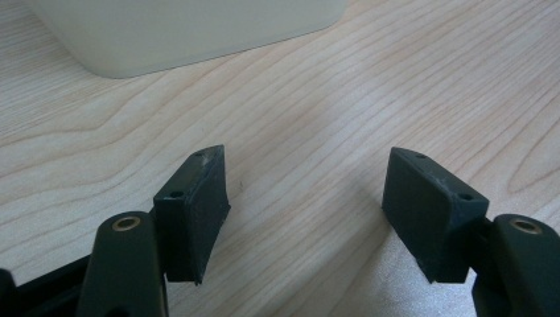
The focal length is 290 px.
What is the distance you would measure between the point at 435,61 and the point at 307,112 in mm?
73

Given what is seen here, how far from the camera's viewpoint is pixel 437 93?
0.13 m

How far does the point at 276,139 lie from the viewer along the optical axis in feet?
0.39

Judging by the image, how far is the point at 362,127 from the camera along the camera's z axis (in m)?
0.12

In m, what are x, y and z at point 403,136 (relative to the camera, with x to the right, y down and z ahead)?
(0.053, -0.009, 0.122)

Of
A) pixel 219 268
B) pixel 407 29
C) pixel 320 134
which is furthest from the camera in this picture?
pixel 407 29

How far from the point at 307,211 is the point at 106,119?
94mm

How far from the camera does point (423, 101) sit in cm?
13.1

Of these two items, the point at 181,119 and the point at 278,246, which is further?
the point at 181,119

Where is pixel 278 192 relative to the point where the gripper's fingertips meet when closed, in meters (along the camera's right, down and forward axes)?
(-0.010, 0.005, -0.004)

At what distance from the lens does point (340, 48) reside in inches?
5.68

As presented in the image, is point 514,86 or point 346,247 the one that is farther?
point 514,86

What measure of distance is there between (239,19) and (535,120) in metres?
0.14

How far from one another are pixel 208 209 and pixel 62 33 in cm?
9.7

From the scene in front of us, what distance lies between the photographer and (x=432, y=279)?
71 mm

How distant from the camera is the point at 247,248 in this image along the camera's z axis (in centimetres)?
10.1

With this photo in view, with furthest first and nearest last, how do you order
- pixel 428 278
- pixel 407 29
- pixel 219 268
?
pixel 407 29 > pixel 219 268 > pixel 428 278

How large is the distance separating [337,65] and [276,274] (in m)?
0.10

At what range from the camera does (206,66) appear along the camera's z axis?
13.7cm

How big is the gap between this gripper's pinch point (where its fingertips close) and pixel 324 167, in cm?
0.9

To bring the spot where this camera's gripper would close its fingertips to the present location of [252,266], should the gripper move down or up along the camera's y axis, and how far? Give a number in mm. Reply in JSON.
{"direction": "down", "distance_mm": 29}

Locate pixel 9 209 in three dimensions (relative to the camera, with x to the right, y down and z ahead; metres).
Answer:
(-0.100, 0.019, 0.105)

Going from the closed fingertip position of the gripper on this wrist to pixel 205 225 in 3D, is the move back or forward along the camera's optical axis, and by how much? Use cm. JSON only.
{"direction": "back", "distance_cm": 3.9}

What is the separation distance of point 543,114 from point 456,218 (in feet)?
0.35

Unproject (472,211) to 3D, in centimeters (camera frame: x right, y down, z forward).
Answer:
(4.3, 1.2, 6.4)

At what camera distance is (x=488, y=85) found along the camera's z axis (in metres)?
0.14
